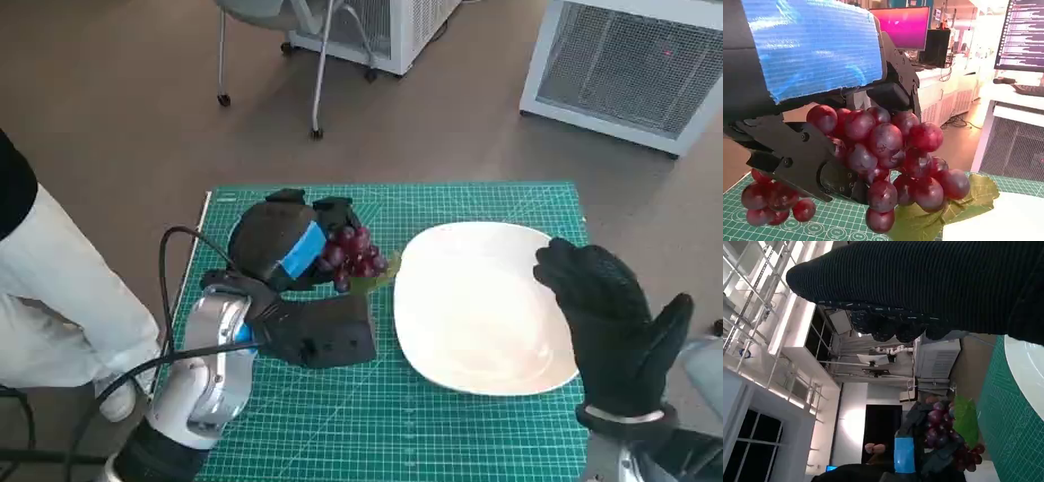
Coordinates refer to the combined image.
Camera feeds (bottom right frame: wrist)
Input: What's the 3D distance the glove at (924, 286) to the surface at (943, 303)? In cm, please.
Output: Around 0.8 centimeters
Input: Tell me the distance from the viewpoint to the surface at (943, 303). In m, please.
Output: Around 0.063 meters
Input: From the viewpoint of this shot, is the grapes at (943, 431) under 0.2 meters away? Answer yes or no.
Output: No
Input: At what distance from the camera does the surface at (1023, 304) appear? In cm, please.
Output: Around 5.2 centimeters
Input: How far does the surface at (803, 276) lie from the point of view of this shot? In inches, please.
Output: Around 3.0 inches
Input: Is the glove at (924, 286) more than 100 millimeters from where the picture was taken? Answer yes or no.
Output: No
